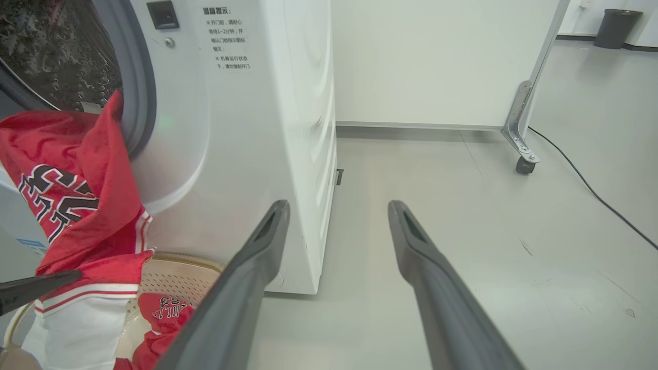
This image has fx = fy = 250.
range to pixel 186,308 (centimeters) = 44.4
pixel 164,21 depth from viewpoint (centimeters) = 20.8
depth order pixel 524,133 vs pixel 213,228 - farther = pixel 524,133
